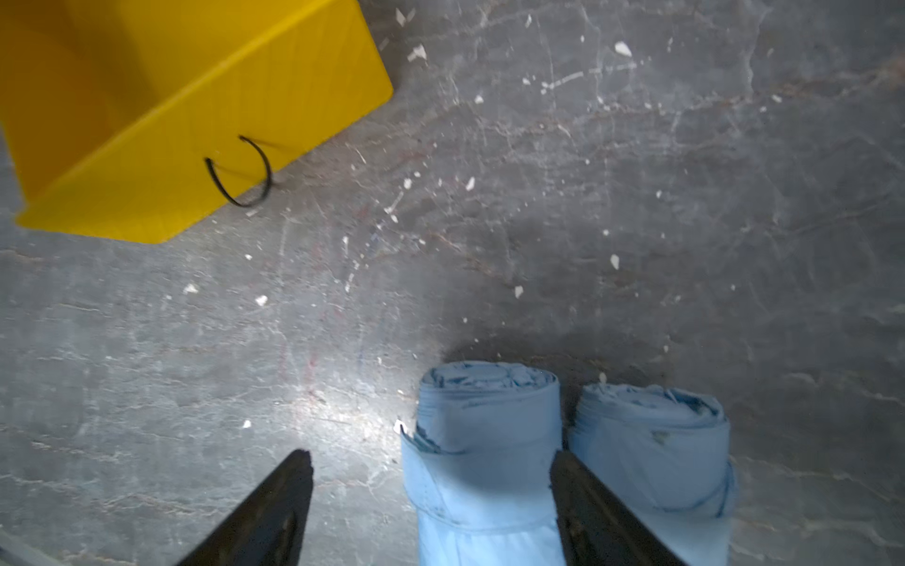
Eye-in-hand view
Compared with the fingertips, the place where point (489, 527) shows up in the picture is lower.
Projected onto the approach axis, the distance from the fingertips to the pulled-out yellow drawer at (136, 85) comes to 7.4in.
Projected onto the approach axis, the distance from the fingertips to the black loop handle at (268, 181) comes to 5.4in.
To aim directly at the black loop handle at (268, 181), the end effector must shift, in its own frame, up.
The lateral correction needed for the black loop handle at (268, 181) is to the left.
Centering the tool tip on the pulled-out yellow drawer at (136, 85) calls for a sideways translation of 8.2in to the left.
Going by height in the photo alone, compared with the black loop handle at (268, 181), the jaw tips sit lower.
